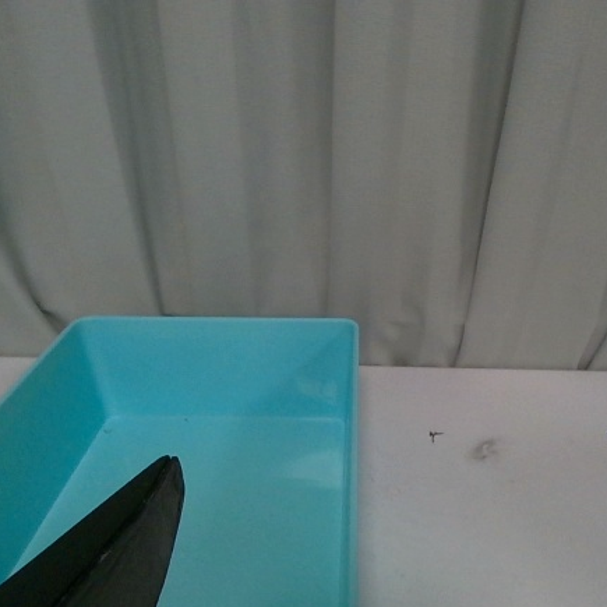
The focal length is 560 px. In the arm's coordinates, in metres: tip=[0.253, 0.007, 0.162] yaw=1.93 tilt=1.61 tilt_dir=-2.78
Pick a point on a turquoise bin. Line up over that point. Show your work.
Turquoise bin: pixel (307, 350)
Where the gripper would land: below the picture
Error right in the picture ≈ -0.041 m
Error up in the picture ≈ 0.344 m
Picture right, in the arm's axes = (cos(yaw), sin(yaw)) = (cos(1.93), sin(1.93)) = (-0.352, 0.936)
Picture up, in the arm's axes = (-sin(yaw), cos(yaw)) = (-0.936, -0.352)
Move = error right × picture right + error up × picture up = -0.041 × (-0.352, 0.936) + 0.344 × (-0.936, -0.352) = (-0.308, -0.159) m
New position = tip + move = (0.253, 0.007) + (-0.308, -0.159) = (-0.055, -0.152) m
Length of the move = √((-0.308)² + (-0.159)²) = 0.347 m
Lined up already (within 0.02 m)? 0.347 ≥ 0.02, so no
